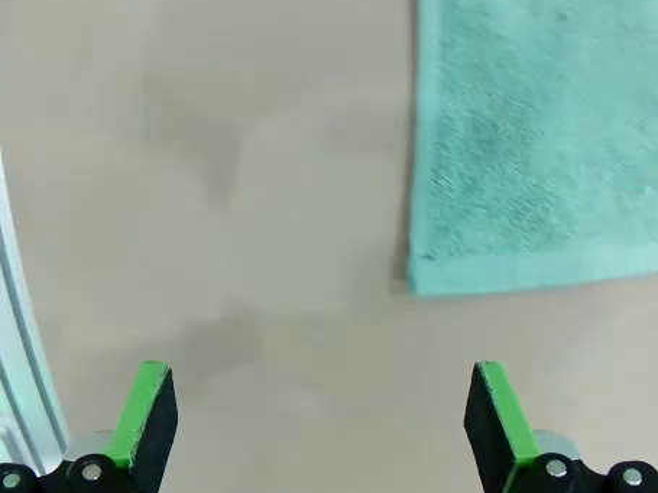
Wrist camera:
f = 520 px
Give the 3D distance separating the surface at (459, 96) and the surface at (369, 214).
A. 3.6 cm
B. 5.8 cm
B
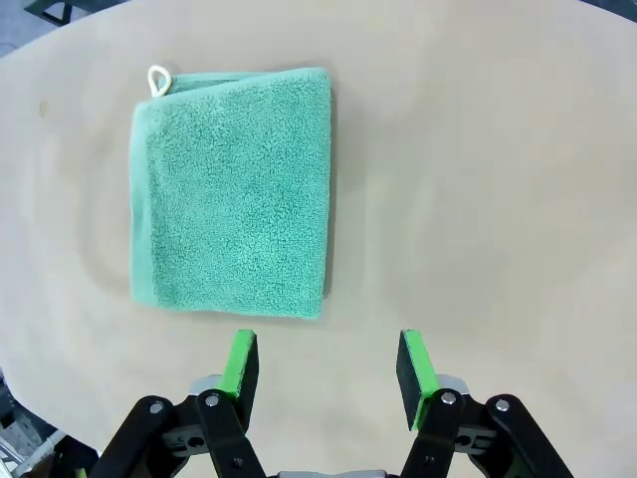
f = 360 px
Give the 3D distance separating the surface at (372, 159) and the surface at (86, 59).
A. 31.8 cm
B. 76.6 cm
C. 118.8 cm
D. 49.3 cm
A
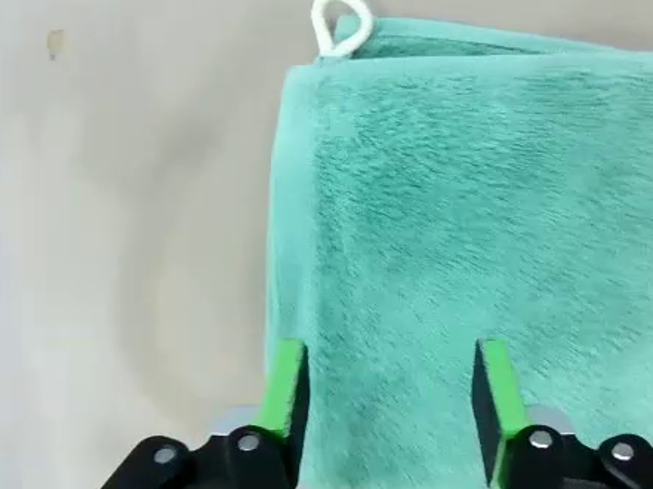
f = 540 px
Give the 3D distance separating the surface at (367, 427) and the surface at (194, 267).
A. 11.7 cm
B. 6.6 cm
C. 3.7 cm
A
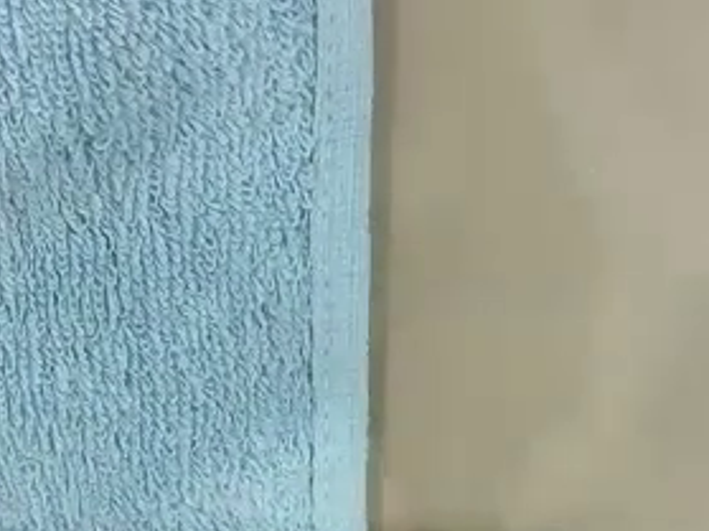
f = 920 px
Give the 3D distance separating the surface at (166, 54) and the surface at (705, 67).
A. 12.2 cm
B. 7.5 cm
B
